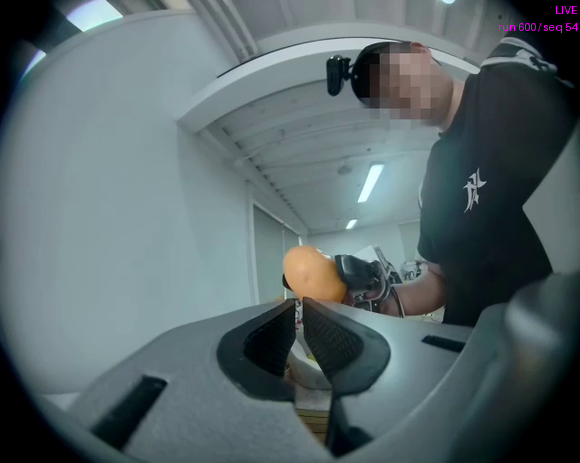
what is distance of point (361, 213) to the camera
Approximately 13.2 ft.
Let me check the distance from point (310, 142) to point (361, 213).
About 10.3 ft.
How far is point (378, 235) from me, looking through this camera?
The camera is 14.9 ft from point (378, 235).
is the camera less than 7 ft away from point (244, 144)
yes
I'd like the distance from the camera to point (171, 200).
About 2.7 ft.
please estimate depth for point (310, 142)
Its depth is about 5.4 ft.
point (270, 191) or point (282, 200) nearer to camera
Point (270, 191), by the look of it.
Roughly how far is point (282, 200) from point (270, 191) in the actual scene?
Best guess: 1.8 ft.
